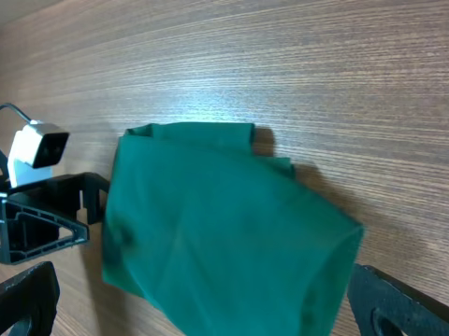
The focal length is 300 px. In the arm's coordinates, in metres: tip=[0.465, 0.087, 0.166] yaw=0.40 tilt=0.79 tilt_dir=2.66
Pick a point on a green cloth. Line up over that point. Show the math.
Green cloth: pixel (230, 245)
Where the gripper would land: (319, 243)
Offset right in the picture ≈ -0.070 m
Offset up in the picture ≈ -0.006 m
Picture right, in the arm's axes = (cos(yaw), sin(yaw)) = (cos(0.40), sin(0.40)) = (0.921, 0.389)
Picture up, in the arm's axes = (-sin(yaw), cos(yaw)) = (-0.389, 0.921)
Move = offset right × picture right + offset up × picture up = -0.070 × (0.921, 0.389) + (-0.006) × (-0.389, 0.921) = (-0.062, -0.033) m
Target = tip + move = (0.465, 0.087) + (-0.062, -0.033) = (0.403, 0.054) m
Length of the move = √((-0.062)² + (-0.033)²) = 0.070 m
Lined up before the move (within 0.02 m)? 0.070 ≥ 0.02, so no
